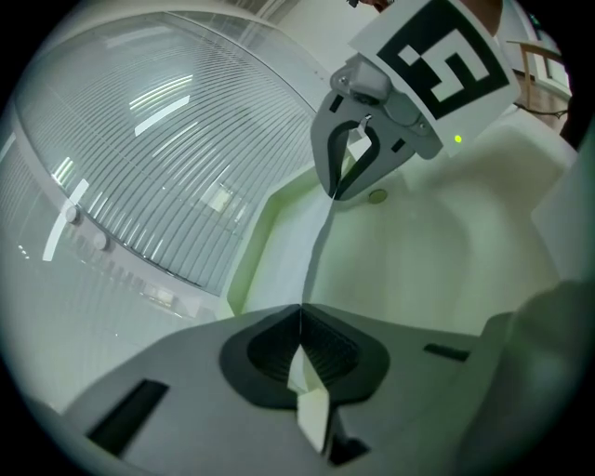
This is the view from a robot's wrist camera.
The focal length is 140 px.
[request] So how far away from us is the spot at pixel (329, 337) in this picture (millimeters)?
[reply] 67 millimeters
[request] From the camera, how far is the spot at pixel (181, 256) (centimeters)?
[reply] 24.0 centimeters
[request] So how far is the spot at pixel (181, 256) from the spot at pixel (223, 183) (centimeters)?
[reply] 20.4 centimeters
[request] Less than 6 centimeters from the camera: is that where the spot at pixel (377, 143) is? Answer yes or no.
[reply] no
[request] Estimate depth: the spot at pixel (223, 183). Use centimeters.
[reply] 32.6 centimeters
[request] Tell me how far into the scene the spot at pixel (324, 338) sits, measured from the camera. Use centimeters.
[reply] 7.1 centimeters
